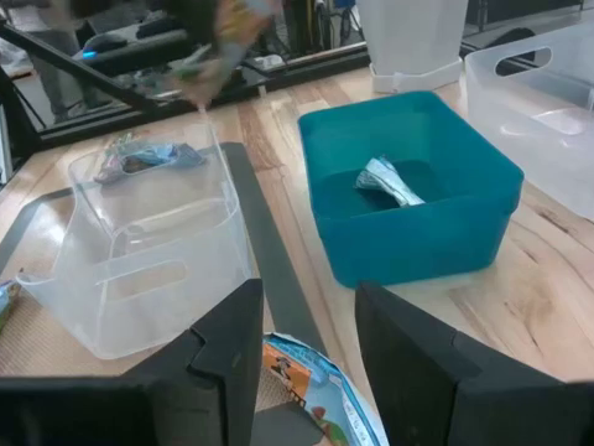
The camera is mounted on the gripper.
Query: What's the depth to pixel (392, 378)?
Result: 8.2 centimetres.
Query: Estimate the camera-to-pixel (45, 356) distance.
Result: I'd say 27.8 centimetres.
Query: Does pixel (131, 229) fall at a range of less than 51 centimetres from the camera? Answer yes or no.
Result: Yes.
